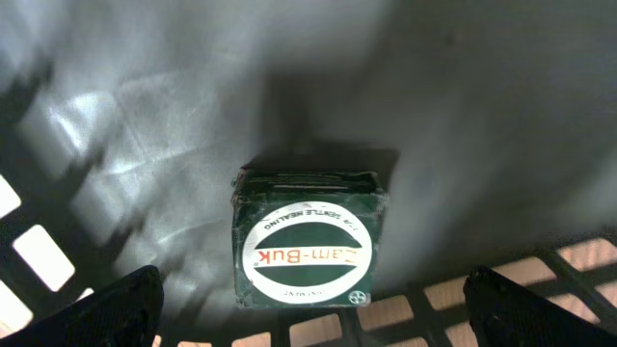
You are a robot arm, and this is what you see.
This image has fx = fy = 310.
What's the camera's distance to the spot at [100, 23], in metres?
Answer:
0.111 metres
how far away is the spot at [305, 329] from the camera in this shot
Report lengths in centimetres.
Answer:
15.7 centimetres
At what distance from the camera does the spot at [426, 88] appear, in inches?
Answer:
5.2 inches
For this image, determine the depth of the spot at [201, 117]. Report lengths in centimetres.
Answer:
12.9 centimetres
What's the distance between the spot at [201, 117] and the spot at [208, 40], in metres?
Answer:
0.030 metres
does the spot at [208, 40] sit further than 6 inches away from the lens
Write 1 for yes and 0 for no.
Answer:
0
